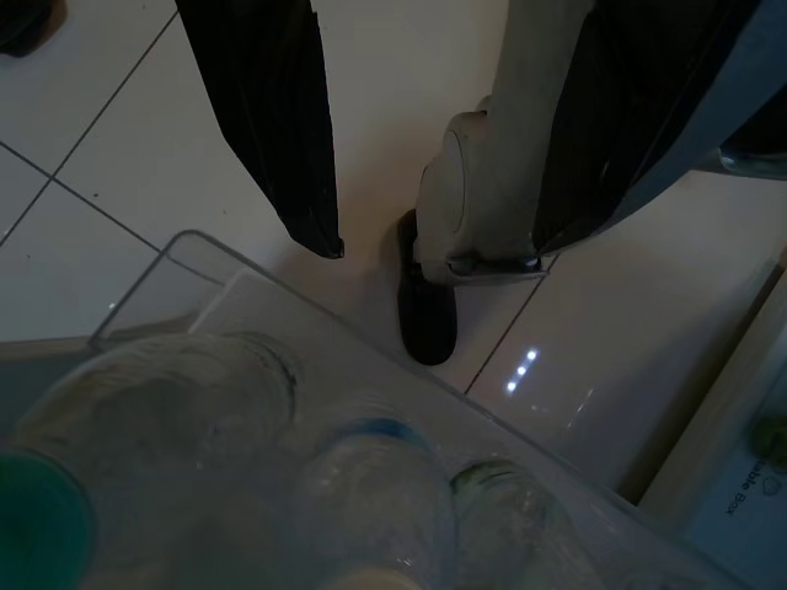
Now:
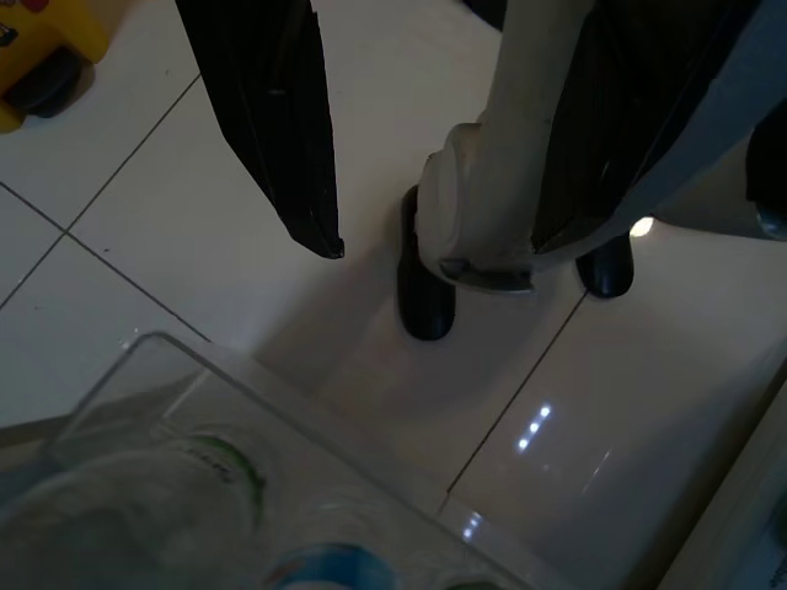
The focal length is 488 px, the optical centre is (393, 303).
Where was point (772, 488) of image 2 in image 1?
[747, 404]
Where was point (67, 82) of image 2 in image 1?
[43, 18]
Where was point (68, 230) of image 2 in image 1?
[54, 176]
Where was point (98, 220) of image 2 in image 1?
[85, 165]
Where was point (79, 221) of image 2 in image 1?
[64, 168]
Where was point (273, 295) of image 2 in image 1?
[268, 238]
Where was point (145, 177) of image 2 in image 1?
[132, 121]
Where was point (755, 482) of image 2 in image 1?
[731, 400]
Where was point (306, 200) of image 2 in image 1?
on the gripper
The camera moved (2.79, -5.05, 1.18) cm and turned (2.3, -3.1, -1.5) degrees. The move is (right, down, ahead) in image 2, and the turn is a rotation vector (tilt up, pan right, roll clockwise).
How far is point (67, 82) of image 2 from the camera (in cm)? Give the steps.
Same point in image 1: (43, 18)
Lens distortion: small
Corrected for the turn = (43, 18) rotated by (-2.3, 3.1, 1.5) degrees = (95, 45)
Disparity in y = 45 - 82 = -37 px
Pixels from centre = 45 - 303 = -258 px
Depth = (focal length * move down - pixels from centre * move ahead) / disparity = (488 * (-5.05) - (-258) * 1.18) / (-37) = (-2464.4 - (-304.44)) / (-37) = -2159.96 / (-37) = 58.4 cm
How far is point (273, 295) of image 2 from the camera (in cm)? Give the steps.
Same point in image 1: (268, 238)
Lens distortion: small
Corrected for the turn = (268, 238) rotated by (-2.3, 3.1, 1.5) degrees = (298, 256)
Disparity in y = 256 - 295 = -39 px
Pixels from centre = 256 - 303 = -47 px
Depth = (focal length * move down - pixels from centre * move ahead) / disparity = (488 * (-5.05) - (-47) * 1.18) / (-39) = (-2464.4 - (-55.46)) / (-39) = -2408.94 / (-39) = 61.8 cm
